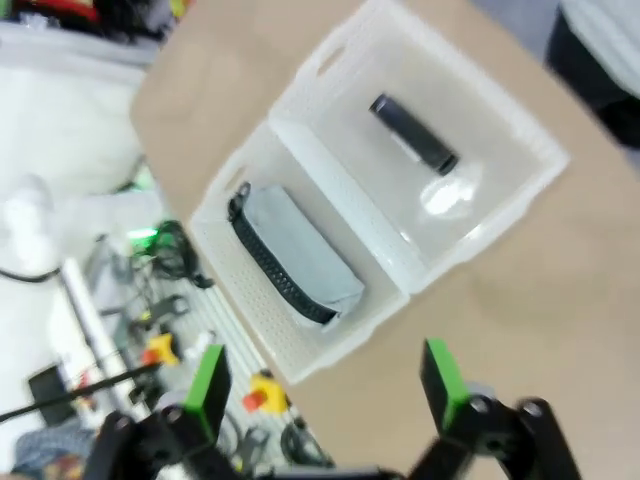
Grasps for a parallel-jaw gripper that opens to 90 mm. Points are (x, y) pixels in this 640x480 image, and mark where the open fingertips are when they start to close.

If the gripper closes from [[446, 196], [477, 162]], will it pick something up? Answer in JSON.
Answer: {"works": false, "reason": "misses"}

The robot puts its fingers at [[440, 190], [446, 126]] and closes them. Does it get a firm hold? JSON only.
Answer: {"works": true}

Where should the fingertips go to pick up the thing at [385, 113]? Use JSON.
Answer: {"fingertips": [[402, 151], [432, 119]]}

